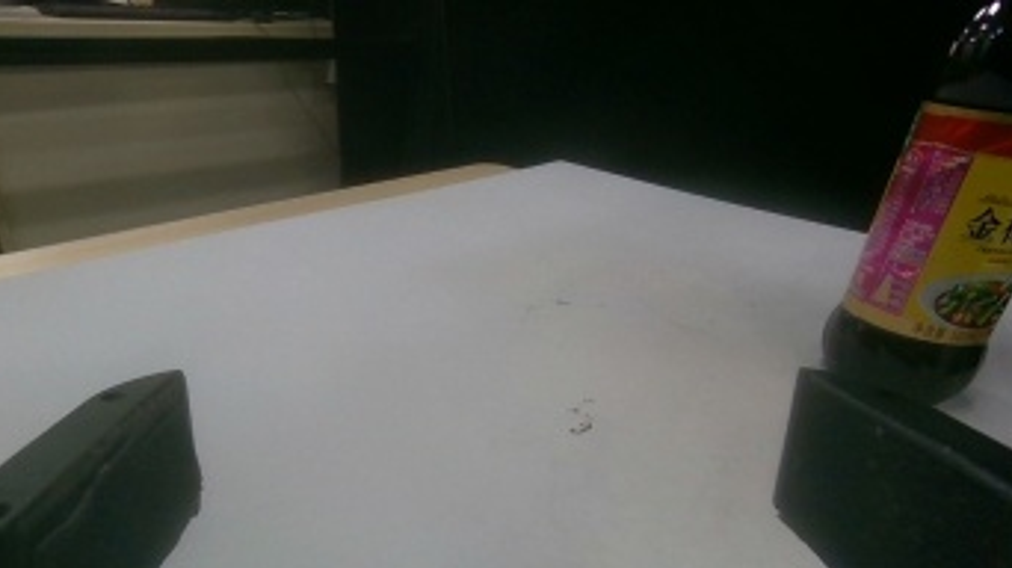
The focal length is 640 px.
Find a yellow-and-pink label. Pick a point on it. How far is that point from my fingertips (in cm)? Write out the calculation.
Where the fingertips would meet: at (477, 397), depth ≈ 11.4 cm
Yellow-and-pink label: at (960, 226), depth ≈ 26.5 cm
Ahead = object depth − fingertip depth = 26.5 − 11.4 = 15.1 cm
Right of the fingertips ≈ 21.4 cm
Down from the fingertips ≈ -6.1 cm
Distance = √(ahead² + right² + down²) = √(15.1² + 21.4² + (-6.1)²) = 26.9 cm
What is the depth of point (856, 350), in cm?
30.5
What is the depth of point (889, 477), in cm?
7.7
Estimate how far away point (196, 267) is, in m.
0.406
